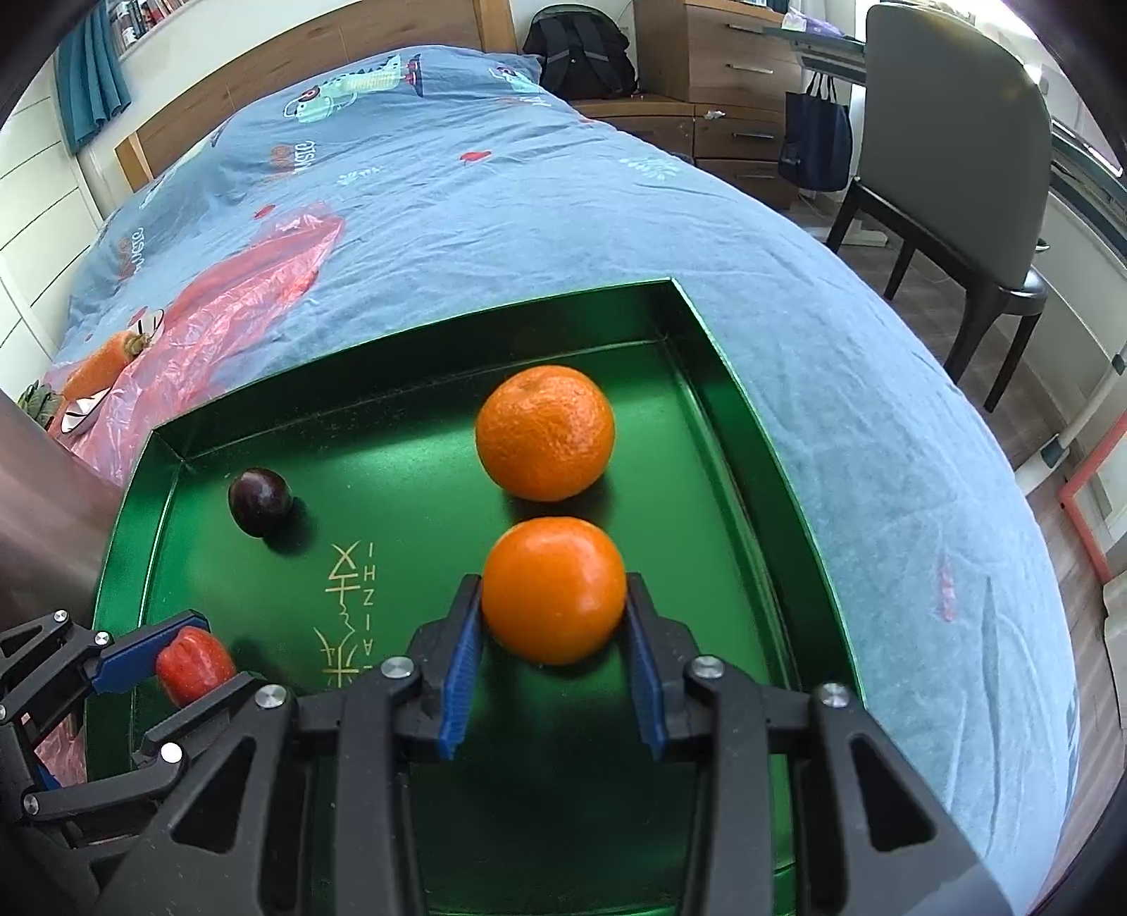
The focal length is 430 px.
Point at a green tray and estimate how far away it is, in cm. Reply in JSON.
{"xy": [553, 812], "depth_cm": 9.4}
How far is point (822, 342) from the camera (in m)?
0.164
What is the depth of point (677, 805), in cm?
9.0
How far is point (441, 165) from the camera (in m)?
0.424
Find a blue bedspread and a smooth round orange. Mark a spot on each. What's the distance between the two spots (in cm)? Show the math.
Blue bedspread: pixel (471, 192), depth ≈ 33.3 cm
Smooth round orange: pixel (553, 577), depth ≈ 9.7 cm
Difference across the image ≈ 28.9 cm
Depth difference = 33.3 - 9.7 = 23.6 cm
Total distance = √(difference across the image² + depth difference²) = √(28.9² + 23.6²) = 37.3 cm
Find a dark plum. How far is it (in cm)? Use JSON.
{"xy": [260, 500], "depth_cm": 14.5}
